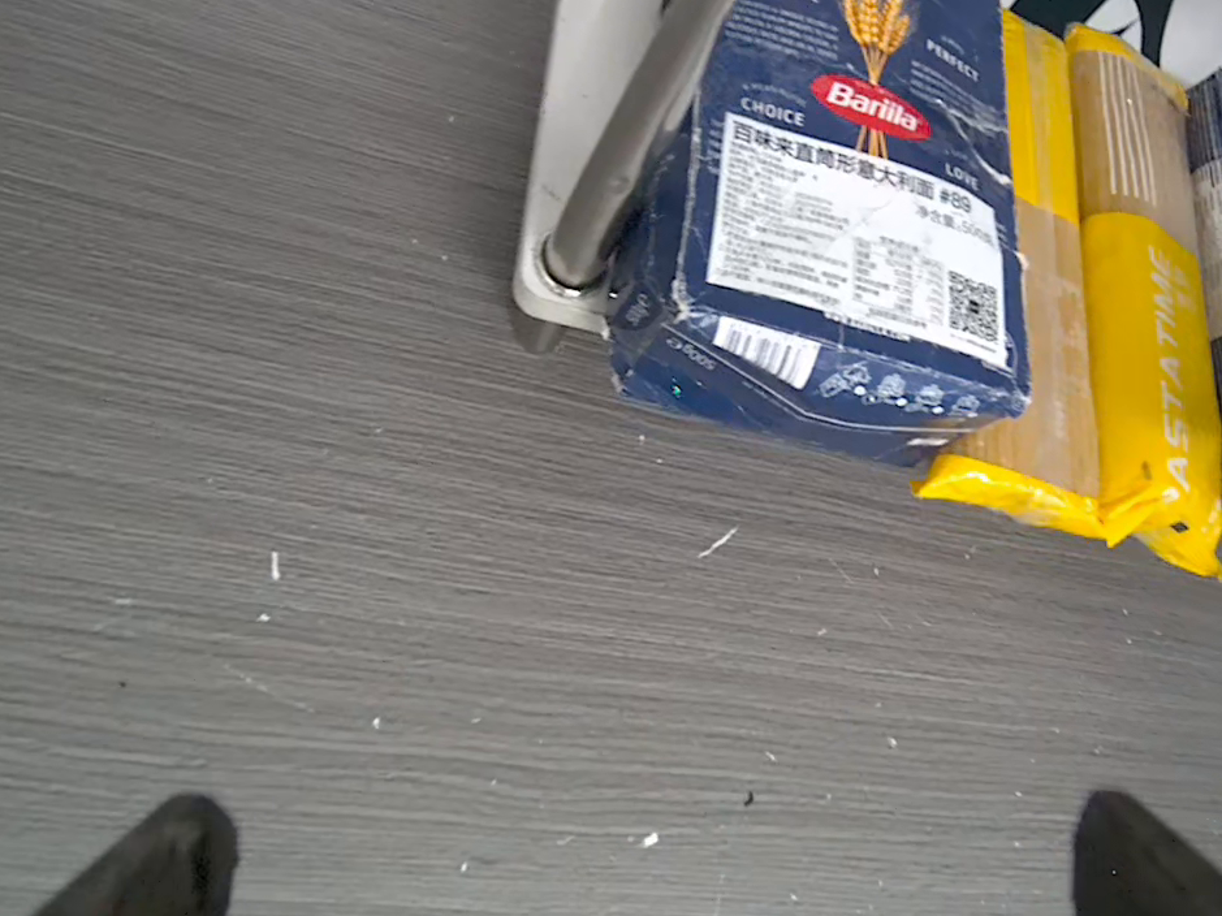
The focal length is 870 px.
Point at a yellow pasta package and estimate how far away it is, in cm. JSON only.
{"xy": [1158, 431], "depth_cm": 37.8}
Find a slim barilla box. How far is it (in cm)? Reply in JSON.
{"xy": [811, 279], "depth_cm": 30.0}
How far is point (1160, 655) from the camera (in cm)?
46.4
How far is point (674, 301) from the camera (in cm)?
28.3
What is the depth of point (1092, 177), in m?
0.447
